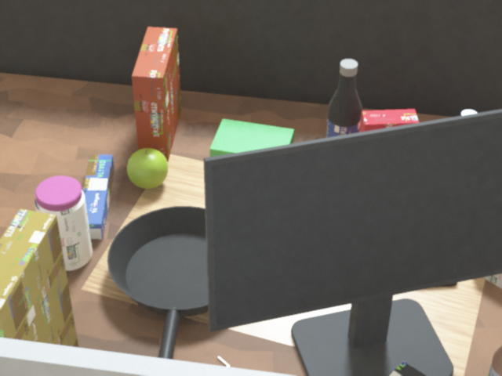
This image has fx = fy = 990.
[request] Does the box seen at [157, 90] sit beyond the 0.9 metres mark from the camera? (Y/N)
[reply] Y
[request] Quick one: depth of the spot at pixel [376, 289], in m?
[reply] Depth: 1.43 metres.
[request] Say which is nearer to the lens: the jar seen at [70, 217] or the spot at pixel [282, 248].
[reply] Should be the spot at pixel [282, 248].
